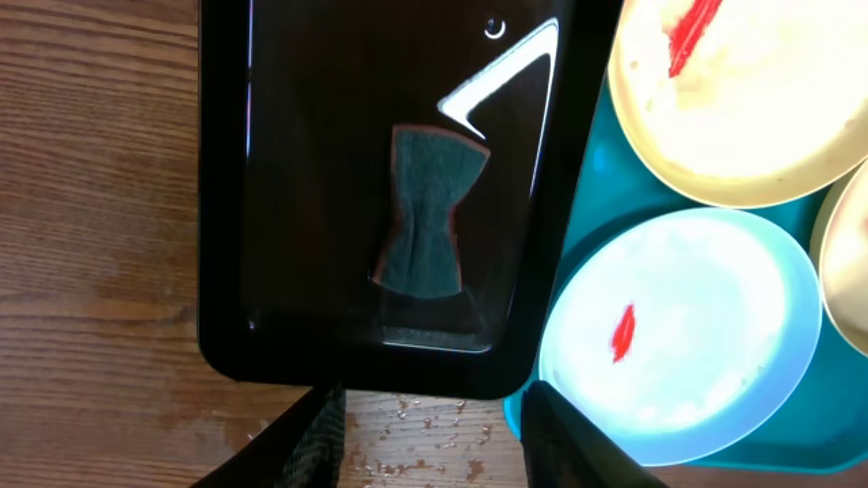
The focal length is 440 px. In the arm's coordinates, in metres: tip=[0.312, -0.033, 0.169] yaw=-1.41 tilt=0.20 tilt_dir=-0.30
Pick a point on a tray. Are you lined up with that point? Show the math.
Tray: at (811, 438)
Spot straight below the gripper: (409, 229)
Error right in the image ≈ 0.313 m
Error up in the image ≈ -0.176 m
Image right, in the arm's axes = (cos(yaw), sin(yaw)) = (cos(-1.41), sin(-1.41)) = (0.160, -0.987)
Image up, in the arm's axes = (-sin(yaw), cos(yaw)) = (0.987, 0.160)
Move = error right × image right + error up × image up = 0.313 × (0.160, -0.987) + (-0.176) × (0.987, 0.160) = (-0.124, -0.337) m
New position = tip + move = (0.312, -0.033) + (-0.124, -0.337) = (0.188, -0.370) m
Length of the move = √((-0.124)² + (-0.337)²) = 0.359 m
Lined up (within 0.02 m)? 0.359 ≥ 0.02, so no
